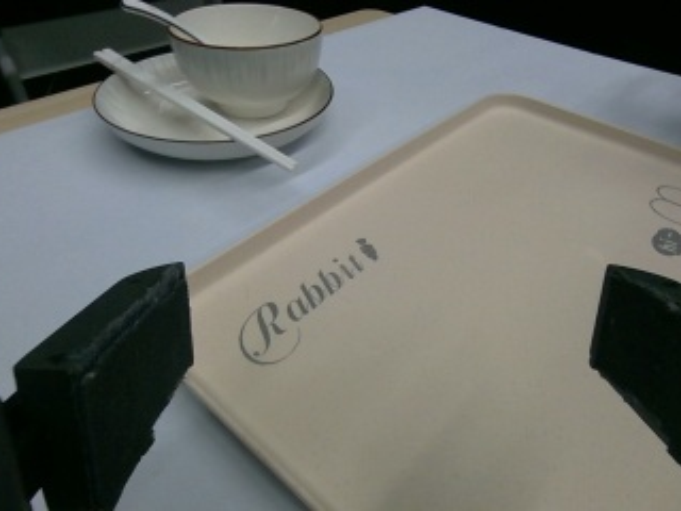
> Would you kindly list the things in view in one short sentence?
I can see a beige tray with printed lettering, a bowl on a saucer, a spoon, and a pair of white chopsticks on a table, with dark gripper fingers at the edges.
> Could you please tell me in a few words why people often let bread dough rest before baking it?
So that it can rise.
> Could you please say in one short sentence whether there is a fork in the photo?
No, I can't see a fork in the photo.
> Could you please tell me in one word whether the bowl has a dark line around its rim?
Yes
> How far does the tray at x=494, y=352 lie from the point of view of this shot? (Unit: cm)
Approx. 22.4 cm.
